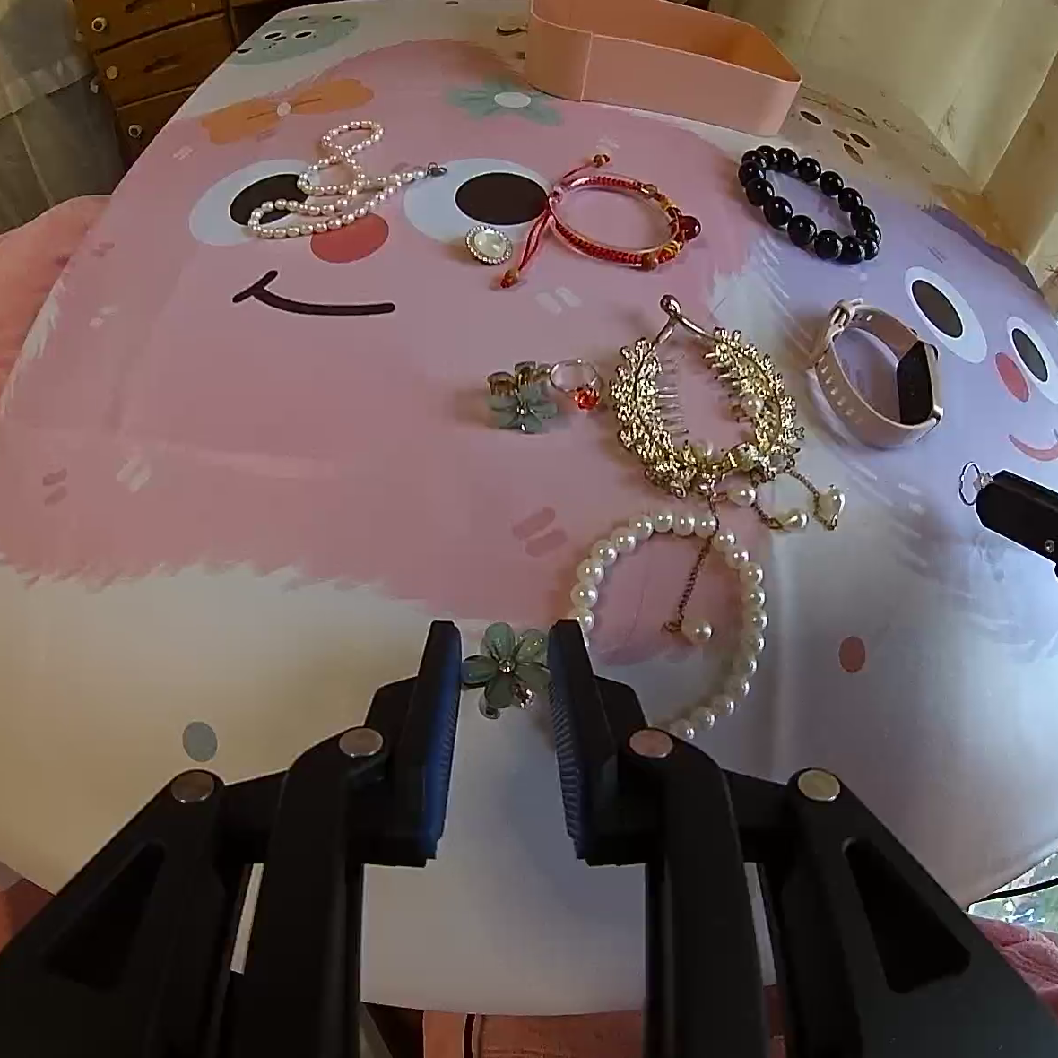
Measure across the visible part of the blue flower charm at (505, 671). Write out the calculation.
Real size ≈ 2.4 cm
Opposite edges: (505, 623), (505, 707)
Size in pixels = 707 − 623 = 84 px
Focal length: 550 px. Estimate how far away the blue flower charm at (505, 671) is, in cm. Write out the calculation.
Distance = focal length × real size / size in pixels = 550 × 2.4 / 84 = 15.7 cm
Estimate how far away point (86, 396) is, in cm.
18.1
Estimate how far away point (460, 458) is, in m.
0.17
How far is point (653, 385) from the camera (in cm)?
18.4
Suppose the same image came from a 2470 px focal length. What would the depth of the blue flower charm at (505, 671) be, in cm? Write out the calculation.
Distance = focal length × real size / size in pixels = 2470 × 2.4 / 84 = 70.6 cm
